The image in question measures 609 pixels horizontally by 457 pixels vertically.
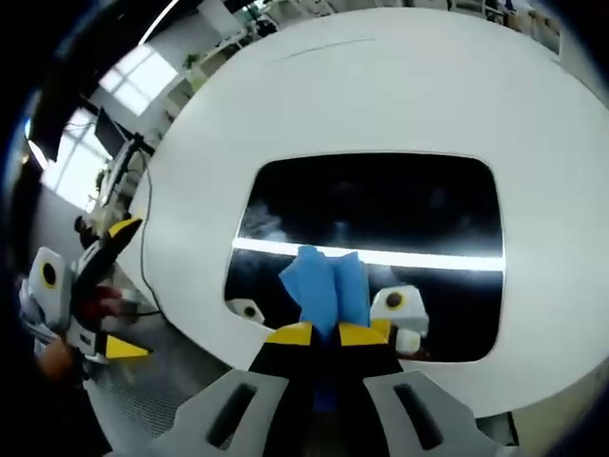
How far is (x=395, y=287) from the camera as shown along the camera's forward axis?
121 millimetres

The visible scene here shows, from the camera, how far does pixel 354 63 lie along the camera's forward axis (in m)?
0.233

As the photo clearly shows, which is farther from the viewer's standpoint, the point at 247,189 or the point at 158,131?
the point at 158,131

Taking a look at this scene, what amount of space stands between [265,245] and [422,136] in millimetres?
175

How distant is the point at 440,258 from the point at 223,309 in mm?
192

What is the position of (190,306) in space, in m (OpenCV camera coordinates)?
(-0.146, 0.086, 0.191)

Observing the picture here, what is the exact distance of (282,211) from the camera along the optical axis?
17.5 centimetres

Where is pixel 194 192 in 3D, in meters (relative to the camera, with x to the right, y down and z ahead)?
(-0.184, -0.061, 0.261)

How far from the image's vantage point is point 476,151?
0.126 metres

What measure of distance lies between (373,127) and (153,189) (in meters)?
0.500

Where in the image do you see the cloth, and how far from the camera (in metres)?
(324, 281), 0.108 metres

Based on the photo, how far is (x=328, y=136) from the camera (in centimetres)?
19.1

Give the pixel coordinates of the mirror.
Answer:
(381,204)

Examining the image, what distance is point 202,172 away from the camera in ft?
0.889

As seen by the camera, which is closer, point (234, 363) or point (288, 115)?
point (234, 363)

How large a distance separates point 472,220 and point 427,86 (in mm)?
182

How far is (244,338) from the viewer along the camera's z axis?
0.502 feet

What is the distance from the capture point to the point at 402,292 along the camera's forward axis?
0.118 m

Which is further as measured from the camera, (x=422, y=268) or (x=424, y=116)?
(x=424, y=116)
